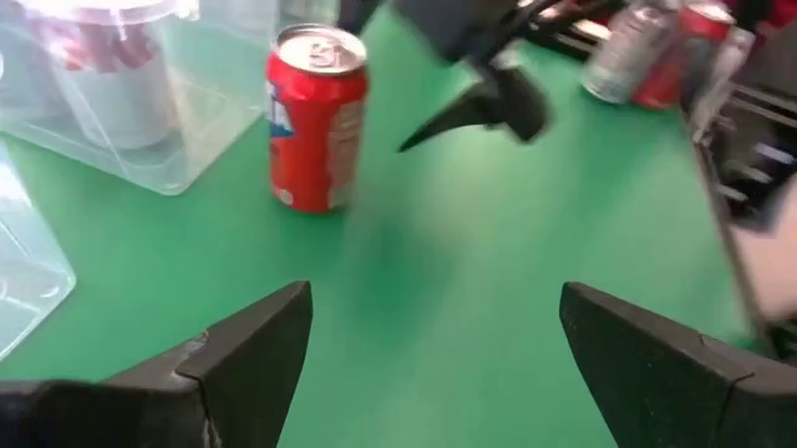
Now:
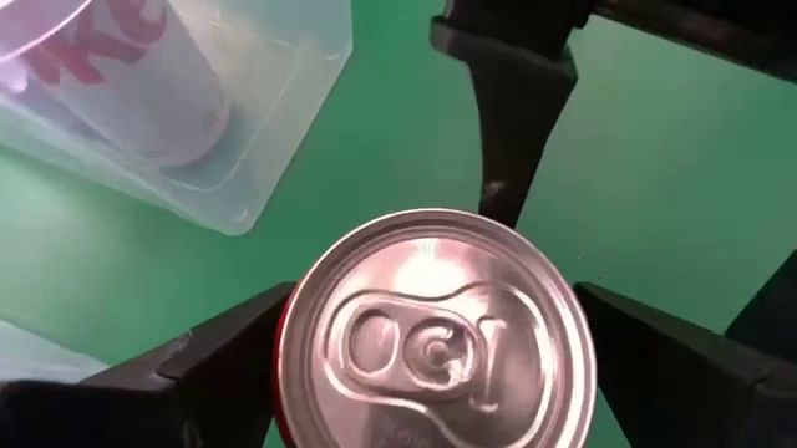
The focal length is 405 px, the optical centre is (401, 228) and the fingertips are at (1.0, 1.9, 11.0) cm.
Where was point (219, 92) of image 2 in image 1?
[172, 112]
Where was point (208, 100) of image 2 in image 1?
[166, 111]
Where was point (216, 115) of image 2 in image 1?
[165, 124]
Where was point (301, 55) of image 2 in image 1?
[230, 104]
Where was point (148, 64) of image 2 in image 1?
[141, 72]
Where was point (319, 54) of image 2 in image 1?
[243, 105]
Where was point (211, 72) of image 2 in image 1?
[169, 98]
